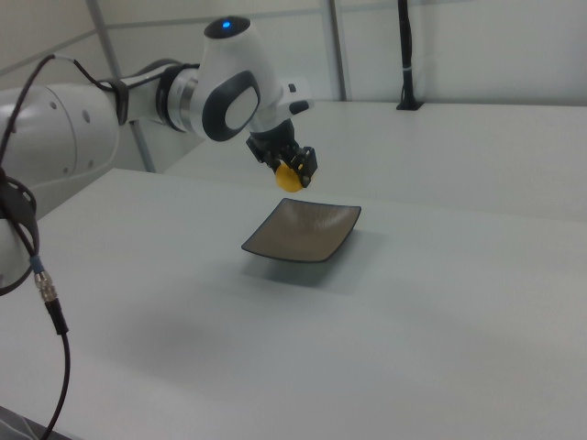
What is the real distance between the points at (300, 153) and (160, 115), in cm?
25.6
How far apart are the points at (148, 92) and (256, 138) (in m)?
0.205
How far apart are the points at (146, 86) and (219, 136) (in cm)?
13.3
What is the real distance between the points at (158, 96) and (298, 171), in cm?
30.1
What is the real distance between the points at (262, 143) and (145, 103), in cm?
21.5
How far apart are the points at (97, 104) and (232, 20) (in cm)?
28.1
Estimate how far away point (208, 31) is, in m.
0.812
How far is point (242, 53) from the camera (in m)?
0.803
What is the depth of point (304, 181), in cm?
105.1
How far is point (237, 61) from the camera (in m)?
0.803
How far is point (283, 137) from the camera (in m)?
0.952
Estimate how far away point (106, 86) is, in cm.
76.2
